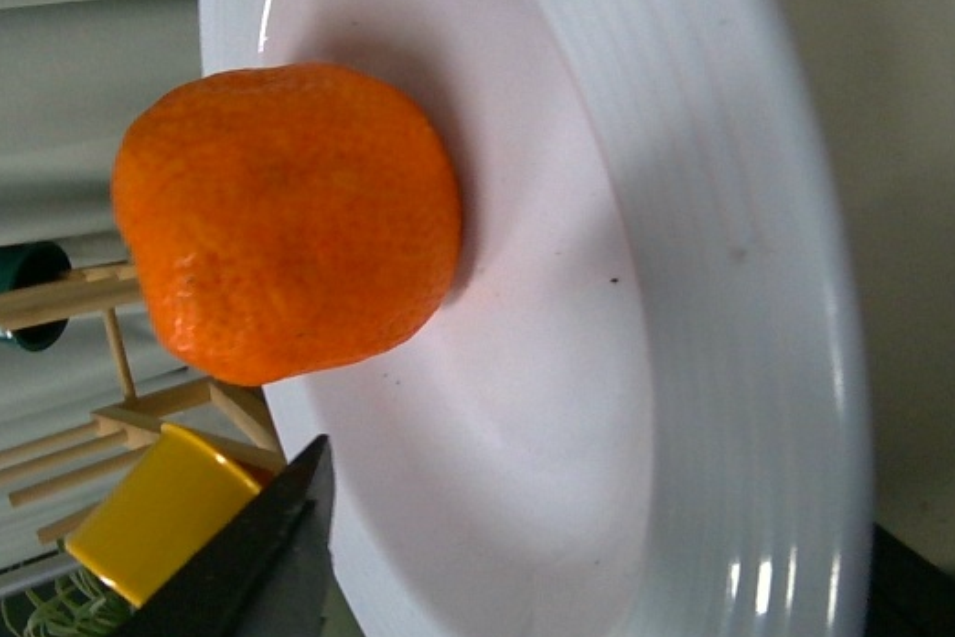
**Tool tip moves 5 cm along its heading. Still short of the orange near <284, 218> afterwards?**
nope

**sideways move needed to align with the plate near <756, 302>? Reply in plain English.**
1.9 cm right, approximately.

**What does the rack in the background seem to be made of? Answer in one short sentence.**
The rack seems to be made of light-coloured wood.

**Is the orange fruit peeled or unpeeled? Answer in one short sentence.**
The orange fruit is unpeeled.

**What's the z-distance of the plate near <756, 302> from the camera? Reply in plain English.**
Somewhere near 6.7 cm.

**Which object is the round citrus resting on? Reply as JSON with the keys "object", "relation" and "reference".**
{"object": "round citrus", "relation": "on", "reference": "white plate"}

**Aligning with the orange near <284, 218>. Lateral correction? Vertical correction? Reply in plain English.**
Move 3.9 cm left and 1.8 cm up.

